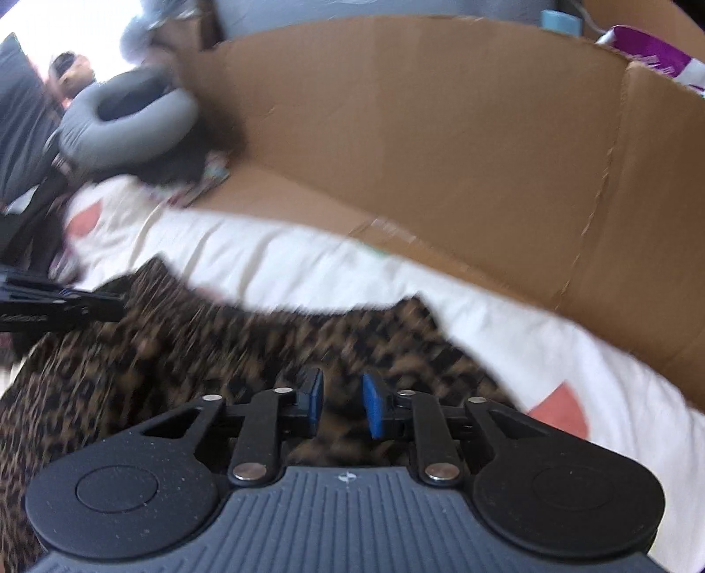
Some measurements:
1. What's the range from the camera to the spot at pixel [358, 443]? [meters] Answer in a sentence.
The range from the camera to the spot at pixel [358, 443] is 0.164 m.
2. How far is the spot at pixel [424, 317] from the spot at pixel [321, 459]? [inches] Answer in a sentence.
The straight-line distance between the spot at pixel [424, 317] and the spot at pixel [321, 459] is 4.6 in.
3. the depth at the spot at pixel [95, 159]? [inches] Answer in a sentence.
The distance from the camera to the spot at pixel [95, 159] is 13.8 in.
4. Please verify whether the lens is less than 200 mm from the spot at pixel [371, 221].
nope
